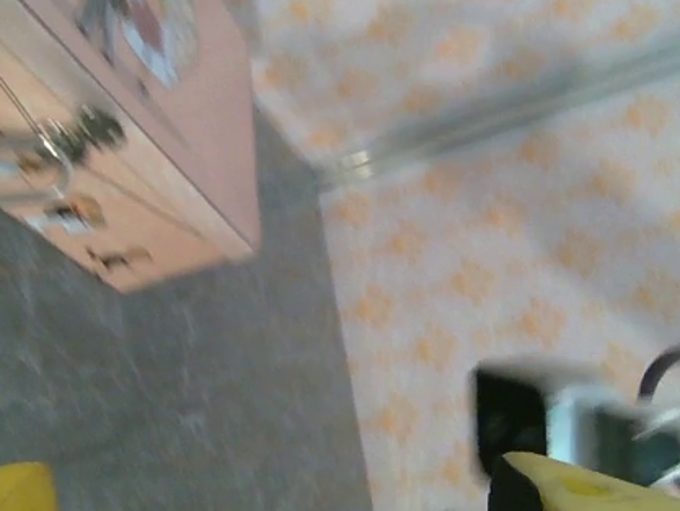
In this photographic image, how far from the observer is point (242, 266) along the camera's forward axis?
1.750ft

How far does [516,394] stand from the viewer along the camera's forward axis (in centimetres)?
21.7

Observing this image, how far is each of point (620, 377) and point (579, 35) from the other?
0.382m

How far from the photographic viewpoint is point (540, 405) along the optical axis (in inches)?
8.15

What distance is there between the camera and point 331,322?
737 millimetres

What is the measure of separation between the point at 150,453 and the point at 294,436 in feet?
0.704

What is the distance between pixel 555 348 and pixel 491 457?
1.787 feet

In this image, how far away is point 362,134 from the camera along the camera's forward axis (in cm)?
85.0

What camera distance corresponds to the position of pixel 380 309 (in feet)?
2.701

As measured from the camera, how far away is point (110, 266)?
326 millimetres

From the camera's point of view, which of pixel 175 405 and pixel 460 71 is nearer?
pixel 175 405

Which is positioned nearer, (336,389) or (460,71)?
(336,389)

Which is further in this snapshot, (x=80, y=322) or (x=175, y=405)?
(x=175, y=405)

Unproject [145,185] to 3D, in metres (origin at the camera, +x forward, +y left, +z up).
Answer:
(0.273, 0.085, 0.031)

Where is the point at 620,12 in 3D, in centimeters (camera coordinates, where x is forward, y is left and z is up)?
(73.3, -30.5, 26.6)

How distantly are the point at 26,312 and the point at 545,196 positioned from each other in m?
0.660

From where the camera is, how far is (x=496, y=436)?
0.225 metres
